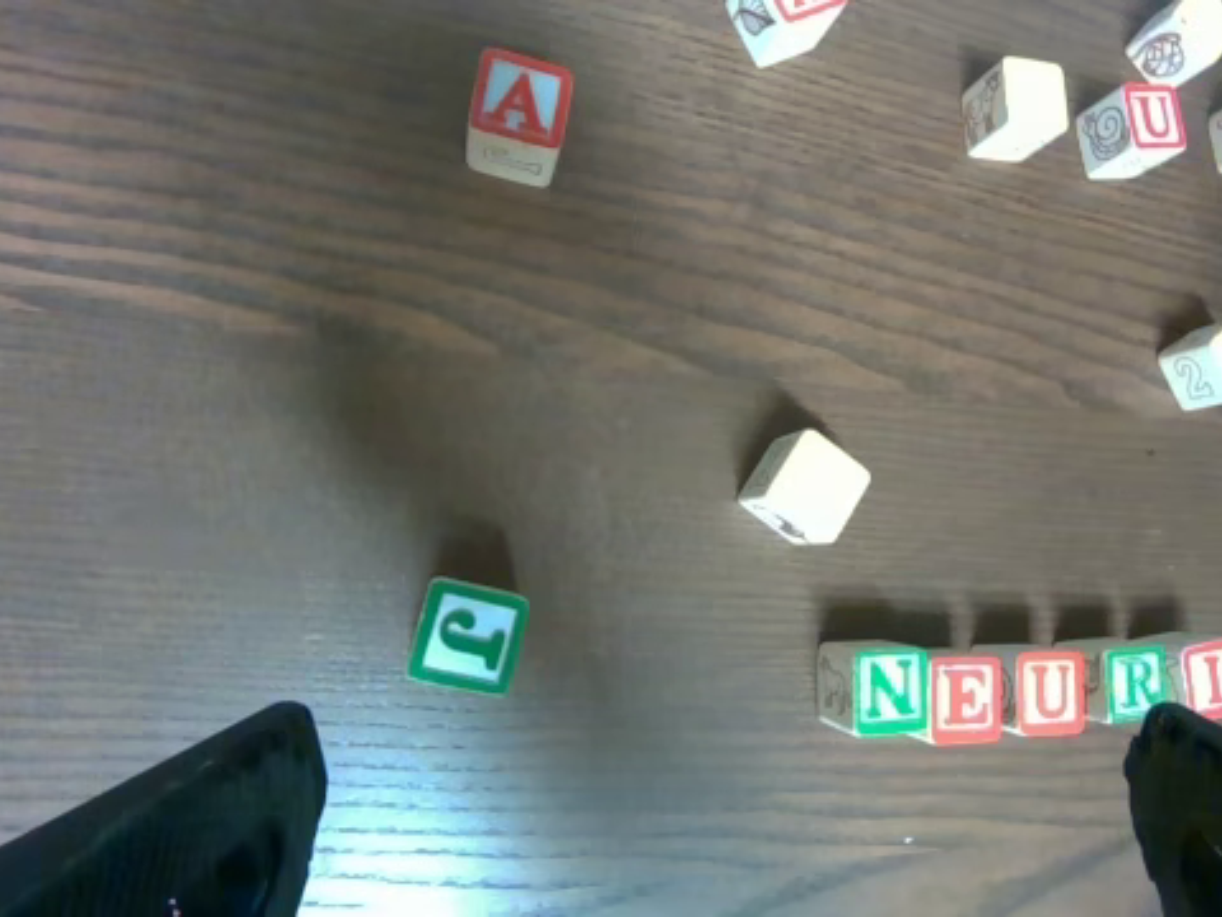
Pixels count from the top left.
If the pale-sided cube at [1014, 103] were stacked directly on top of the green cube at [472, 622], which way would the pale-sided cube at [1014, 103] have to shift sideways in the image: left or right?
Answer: left
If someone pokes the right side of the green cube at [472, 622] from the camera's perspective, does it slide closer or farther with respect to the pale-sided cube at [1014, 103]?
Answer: farther
